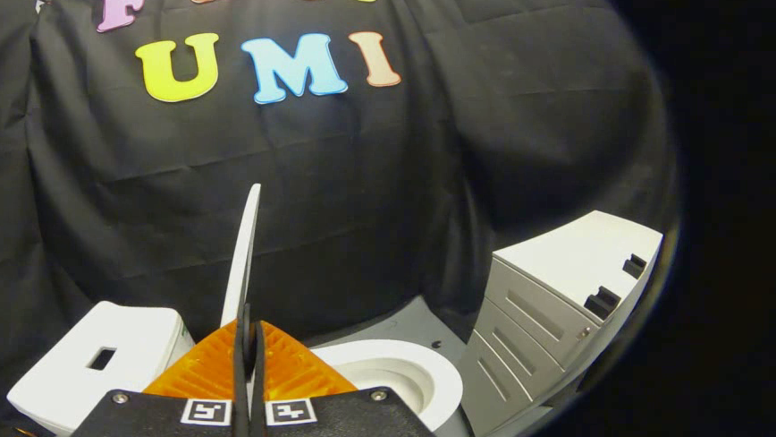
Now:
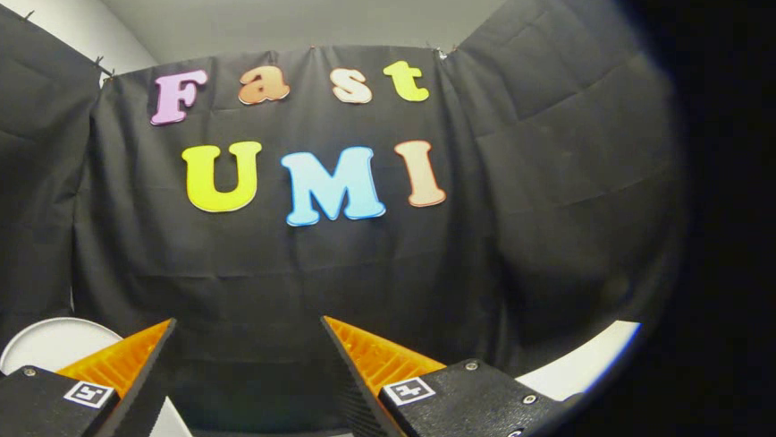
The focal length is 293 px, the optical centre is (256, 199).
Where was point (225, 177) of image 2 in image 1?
[184, 67]
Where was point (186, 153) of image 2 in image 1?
[139, 51]
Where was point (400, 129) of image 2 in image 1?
[352, 22]
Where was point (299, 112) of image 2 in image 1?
[254, 6]
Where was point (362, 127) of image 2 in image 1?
[317, 19]
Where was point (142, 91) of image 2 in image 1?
[84, 6]
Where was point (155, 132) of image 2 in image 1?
[103, 38]
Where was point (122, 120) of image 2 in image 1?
[66, 34]
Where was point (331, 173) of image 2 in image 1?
[292, 55]
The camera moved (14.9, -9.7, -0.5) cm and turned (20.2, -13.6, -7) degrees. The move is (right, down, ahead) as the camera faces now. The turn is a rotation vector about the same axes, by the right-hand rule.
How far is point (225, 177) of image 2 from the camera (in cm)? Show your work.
Same point in image 1: (184, 67)
Lens distortion: too large to triangulate
Estimated depth: about 112.0 cm
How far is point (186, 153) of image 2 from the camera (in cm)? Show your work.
Same point in image 1: (139, 51)
Lens distortion: too large to triangulate
Estimated depth: about 116.7 cm
